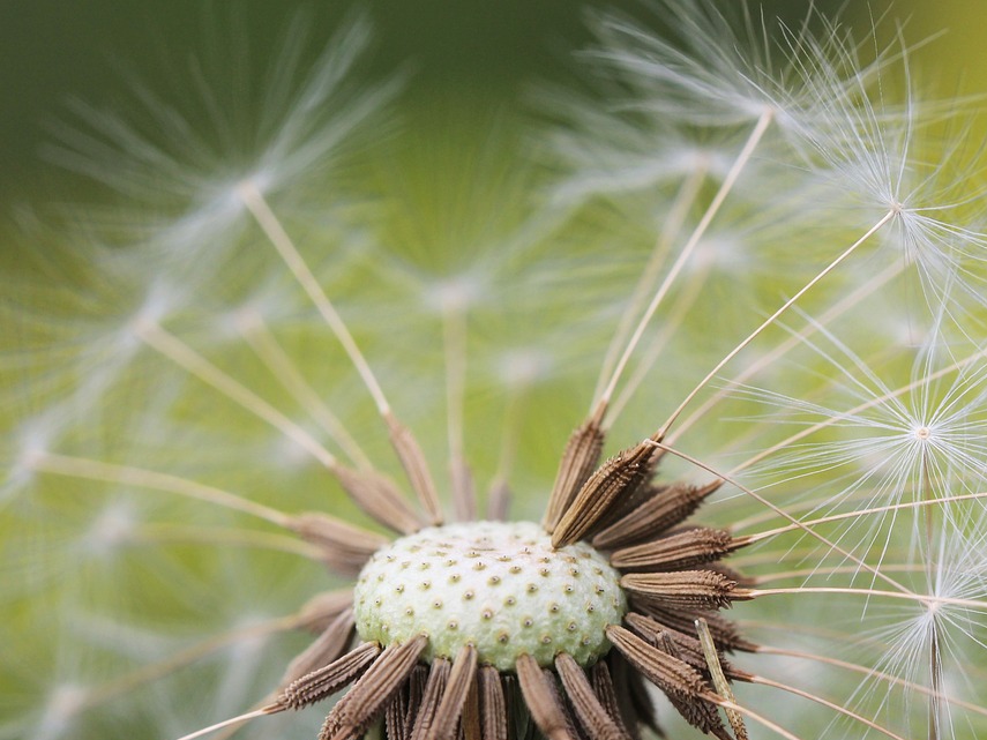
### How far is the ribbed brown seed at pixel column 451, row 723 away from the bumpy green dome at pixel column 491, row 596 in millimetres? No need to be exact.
3 millimeters

